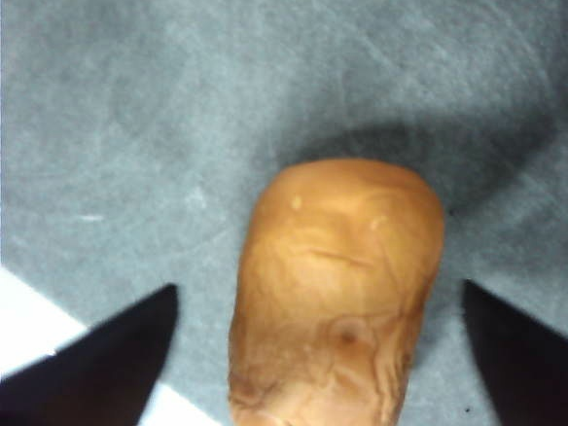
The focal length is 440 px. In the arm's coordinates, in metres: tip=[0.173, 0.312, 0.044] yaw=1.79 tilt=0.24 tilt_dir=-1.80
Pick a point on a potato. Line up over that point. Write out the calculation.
Potato: at (340, 260)
Where the gripper would land: (322, 296)
Error right in the image ≈ 0.009 m
Error up in the image ≈ 0.024 m
Image right, in the arm's axes = (cos(yaw), sin(yaw)) = (cos(1.79), sin(1.79)) = (-0.217, 0.976)
Image up, in the arm's axes = (-sin(yaw), cos(yaw)) = (-0.976, -0.217)
Move = error right × image right + error up × image up = 0.009 × (-0.217, 0.976) + 0.024 × (-0.976, -0.217) = (-0.025, 0.004) m
New position = tip + move = (0.173, 0.312) + (-0.025, 0.004) = (0.148, 0.316) m
Distance to move = √((-0.025)² + 0.004²) = 0.025 m
Already lined up (within 0.02 m)? 0.025 ≥ 0.02, so no
